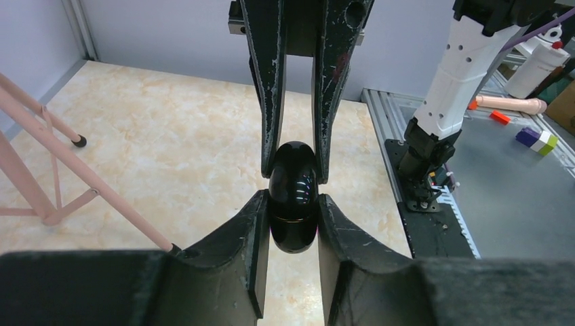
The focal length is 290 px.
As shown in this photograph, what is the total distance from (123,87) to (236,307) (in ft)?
2.38

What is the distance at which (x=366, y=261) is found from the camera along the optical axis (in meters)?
0.07

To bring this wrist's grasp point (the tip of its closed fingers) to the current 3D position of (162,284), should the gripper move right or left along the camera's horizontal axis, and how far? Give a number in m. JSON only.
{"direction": "left", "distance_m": 0.016}

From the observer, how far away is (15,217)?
1.372 feet

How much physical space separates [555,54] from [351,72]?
63.3cm

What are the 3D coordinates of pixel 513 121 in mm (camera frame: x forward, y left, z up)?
(864, -660, 122)

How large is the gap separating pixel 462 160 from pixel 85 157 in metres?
0.79

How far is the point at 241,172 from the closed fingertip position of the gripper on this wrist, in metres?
0.41

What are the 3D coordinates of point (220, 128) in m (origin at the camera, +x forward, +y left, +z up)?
(0.626, 0.153, 0.075)

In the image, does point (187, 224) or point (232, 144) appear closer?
point (187, 224)

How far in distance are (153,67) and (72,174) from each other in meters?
0.41

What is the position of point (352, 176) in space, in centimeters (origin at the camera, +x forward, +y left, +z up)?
(60.0, -12.4, -2.7)

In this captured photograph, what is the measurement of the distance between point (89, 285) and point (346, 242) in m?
0.07

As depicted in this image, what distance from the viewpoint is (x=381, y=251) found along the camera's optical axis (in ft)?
0.25

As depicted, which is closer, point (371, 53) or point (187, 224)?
point (187, 224)

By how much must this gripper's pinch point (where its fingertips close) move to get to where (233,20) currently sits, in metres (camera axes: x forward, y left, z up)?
(0.020, 0.034, 0.102)

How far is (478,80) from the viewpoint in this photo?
0.42 metres

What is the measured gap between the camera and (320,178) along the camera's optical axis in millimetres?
144

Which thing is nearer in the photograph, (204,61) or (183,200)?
(183,200)

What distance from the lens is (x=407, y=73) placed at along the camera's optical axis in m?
0.81

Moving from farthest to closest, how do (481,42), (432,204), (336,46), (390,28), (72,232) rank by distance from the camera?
(390,28)
(432,204)
(72,232)
(481,42)
(336,46)

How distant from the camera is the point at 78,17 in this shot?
0.67 metres

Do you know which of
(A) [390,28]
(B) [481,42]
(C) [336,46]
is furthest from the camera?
(A) [390,28]

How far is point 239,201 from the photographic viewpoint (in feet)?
1.67

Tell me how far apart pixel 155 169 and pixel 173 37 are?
0.38 m

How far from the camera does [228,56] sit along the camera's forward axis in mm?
762

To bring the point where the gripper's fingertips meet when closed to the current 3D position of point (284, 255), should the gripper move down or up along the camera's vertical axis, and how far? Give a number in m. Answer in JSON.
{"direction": "down", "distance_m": 0.124}
